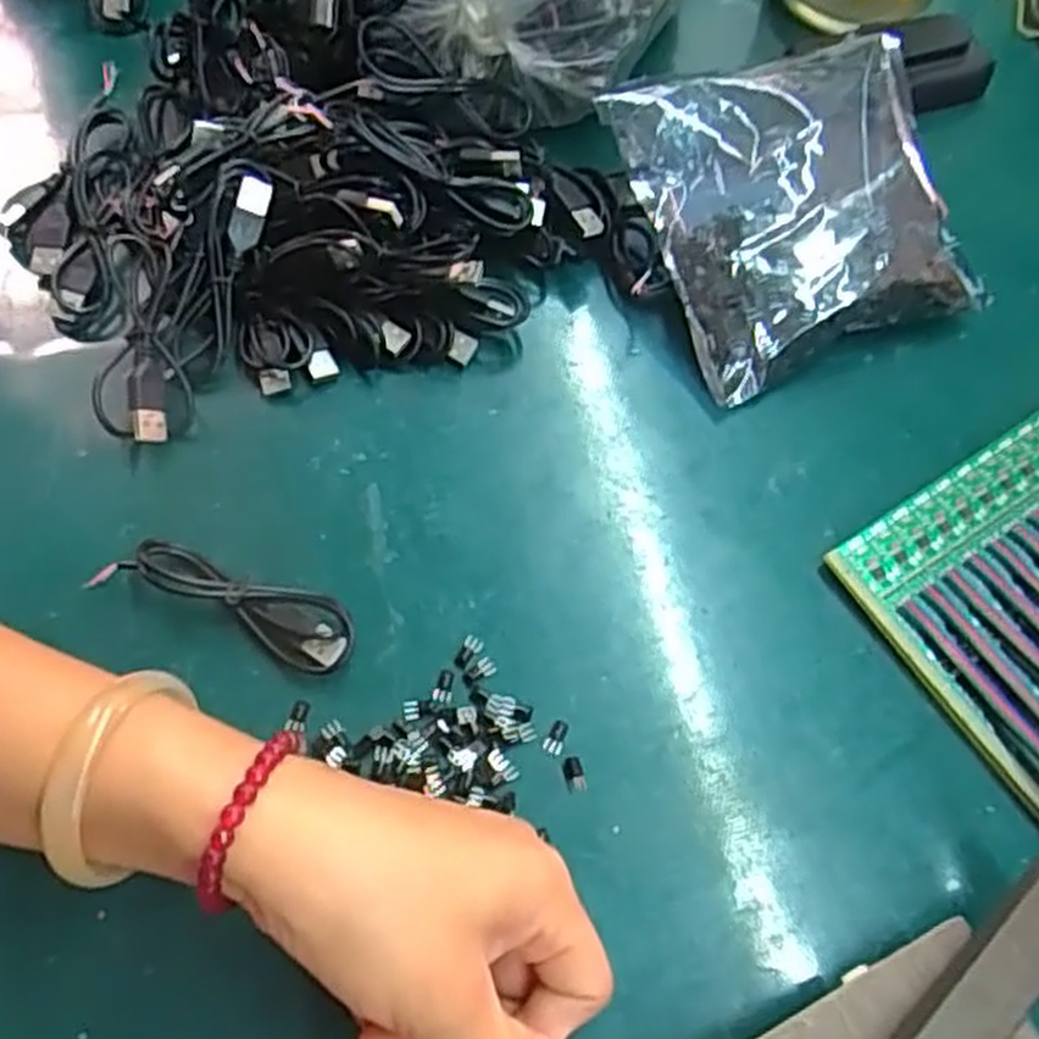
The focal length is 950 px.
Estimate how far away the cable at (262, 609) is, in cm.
35.6
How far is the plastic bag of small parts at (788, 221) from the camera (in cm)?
42.1
